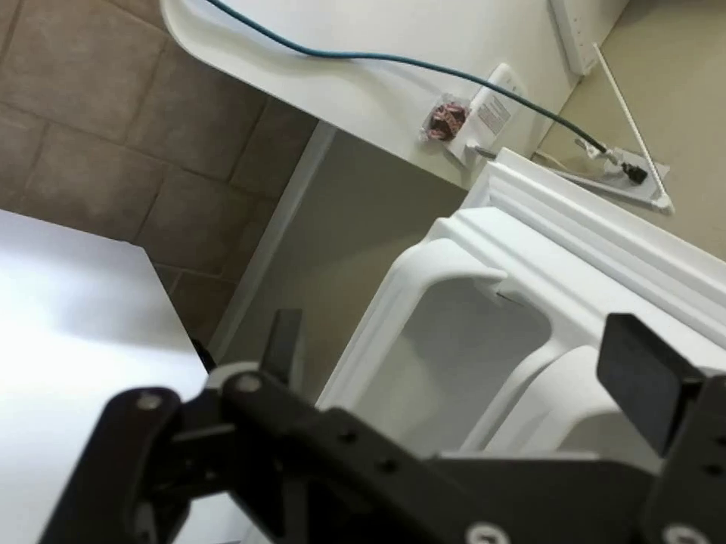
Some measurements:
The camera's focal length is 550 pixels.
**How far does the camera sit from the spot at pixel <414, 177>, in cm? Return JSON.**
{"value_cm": 145.7}

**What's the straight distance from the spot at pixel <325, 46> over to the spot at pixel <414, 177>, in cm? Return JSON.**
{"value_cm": 68.2}

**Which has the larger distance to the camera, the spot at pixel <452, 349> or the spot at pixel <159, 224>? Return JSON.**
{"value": "spot at pixel <159, 224>"}

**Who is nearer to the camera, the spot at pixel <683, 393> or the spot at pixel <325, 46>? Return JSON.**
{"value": "spot at pixel <683, 393>"}

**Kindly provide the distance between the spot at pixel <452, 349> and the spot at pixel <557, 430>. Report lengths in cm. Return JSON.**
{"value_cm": 24.4}

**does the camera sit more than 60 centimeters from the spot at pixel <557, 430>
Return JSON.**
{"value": false}

